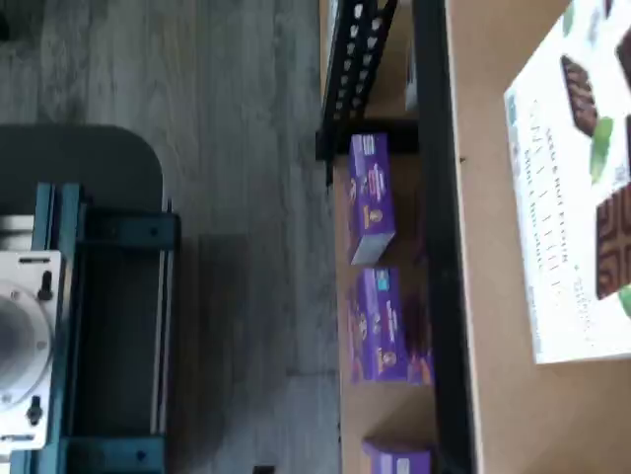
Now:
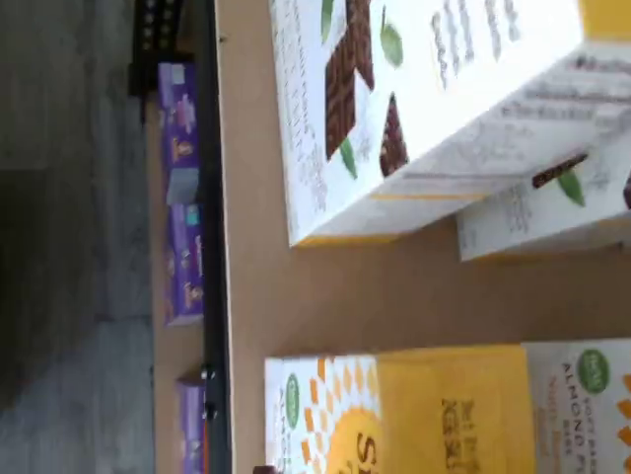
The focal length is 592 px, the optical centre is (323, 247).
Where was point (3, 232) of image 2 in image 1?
[210, 291]
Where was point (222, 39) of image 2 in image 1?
[462, 159]
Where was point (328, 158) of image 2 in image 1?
[600, 297]
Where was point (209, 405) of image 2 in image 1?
out of view
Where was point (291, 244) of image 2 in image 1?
[538, 361]
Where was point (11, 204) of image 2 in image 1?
[216, 265]
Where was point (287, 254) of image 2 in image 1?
[532, 372]
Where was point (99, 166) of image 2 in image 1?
[290, 228]
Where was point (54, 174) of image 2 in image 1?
[252, 237]
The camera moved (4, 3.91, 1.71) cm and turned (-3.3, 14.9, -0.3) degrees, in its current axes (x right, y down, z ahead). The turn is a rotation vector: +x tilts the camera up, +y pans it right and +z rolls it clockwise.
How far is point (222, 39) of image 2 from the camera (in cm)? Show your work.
Match in image 1: (462, 159)
Lens distortion: small
Without the rotation = (462, 159) rotated by (3.3, -14.9, 0.3) degrees = (307, 127)
Parallax in y = 127 − 39 = 88 px
Pixels from centre = 127 − 247 = -120 px
Depth = (focal length × move down − pixels from centre × move ahead) / parallax = (592 × 3.91 − (-120) × 1.71) / 88 = (2314.72 − (-205.2)) / 88 = 2519.92 / 88 = 28.6 cm
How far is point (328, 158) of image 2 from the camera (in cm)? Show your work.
Match in image 1: (600, 297)
Lens distortion: small
Without the rotation = (600, 297) rotated by (3.3, -14.9, 0.3) degrees = (429, 261)
Parallax in y = 261 − 158 = 103 px
Pixels from centre = 261 − 247 = 14 px
Depth = (focal length × move down − pixels from centre × move ahead) / parallax = (592 × 3.91 − 14 × 1.71) / 103 = (2314.72 − 23.94) / 103 = 2290.78 / 103 = 22.2 cm
